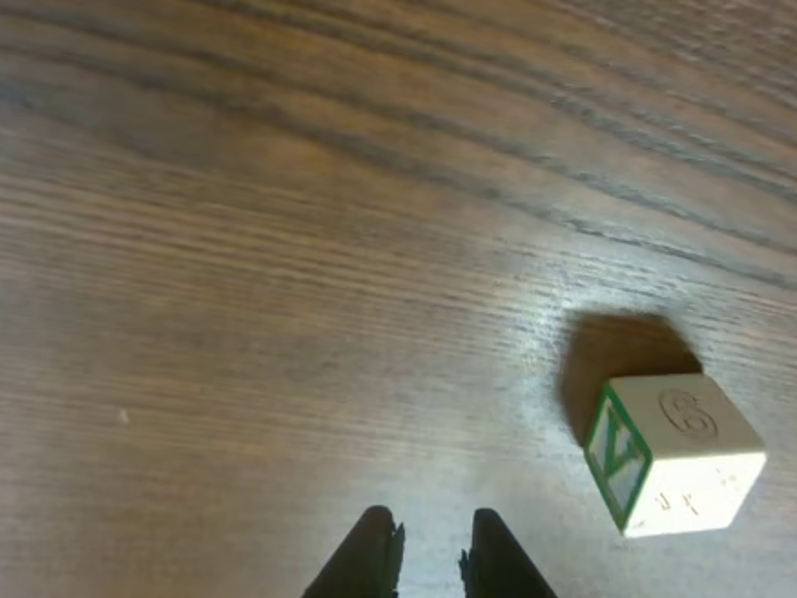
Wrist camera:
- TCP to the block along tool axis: 40mm
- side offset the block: right 57mm
